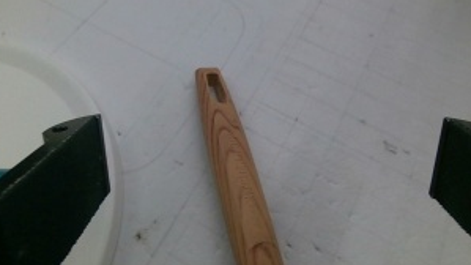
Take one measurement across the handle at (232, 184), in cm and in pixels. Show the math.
Real size ≈ 2.0 cm
Opposite edges: (218, 189), (257, 178)
Size in the image = √((257 − 218)² + (189 − 178)²) = 41 px
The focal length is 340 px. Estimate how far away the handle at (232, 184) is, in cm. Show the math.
Distance from the camera = focal length × real size ÷ size in the image = 340 × 2.0 ÷ 41 = 16.6 cm
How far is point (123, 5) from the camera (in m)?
0.241
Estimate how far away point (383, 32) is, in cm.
24.2
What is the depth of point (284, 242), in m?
0.173
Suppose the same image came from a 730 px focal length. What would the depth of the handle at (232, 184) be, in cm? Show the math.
Distance from the camera = focal length × real size ÷ size in the image = 730 × 2.0 ÷ 41 = 35.6 cm
